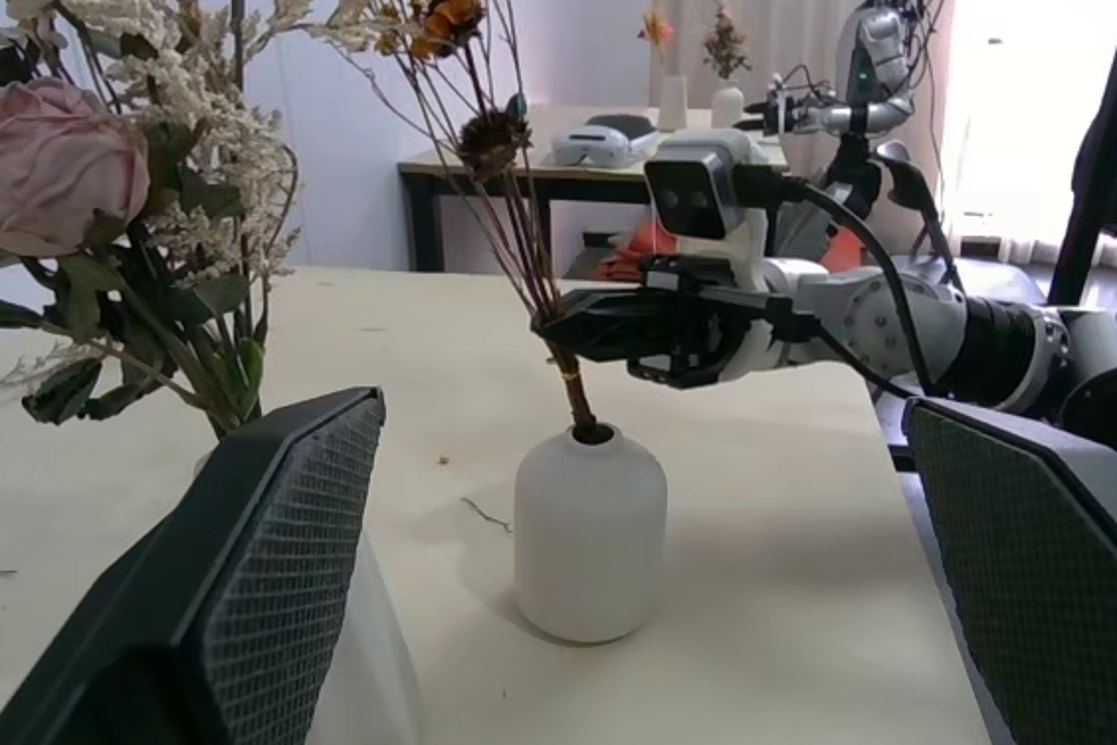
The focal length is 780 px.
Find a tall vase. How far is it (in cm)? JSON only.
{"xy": [589, 510], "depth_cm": 34.2}
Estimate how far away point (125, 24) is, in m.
0.179
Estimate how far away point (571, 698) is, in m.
0.346
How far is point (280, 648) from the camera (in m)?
0.071
